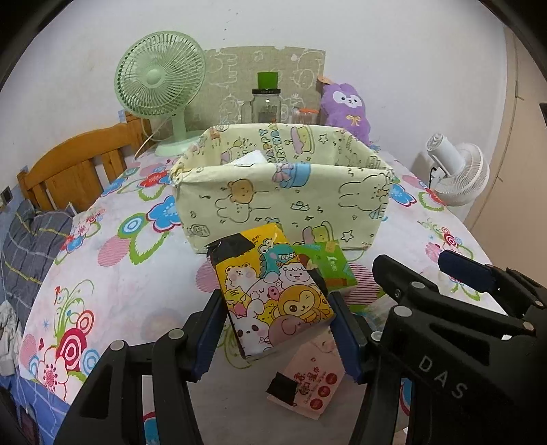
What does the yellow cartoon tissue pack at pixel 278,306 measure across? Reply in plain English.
4.6 cm
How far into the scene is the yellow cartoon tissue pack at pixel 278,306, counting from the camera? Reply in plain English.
Close to 9.9 cm.
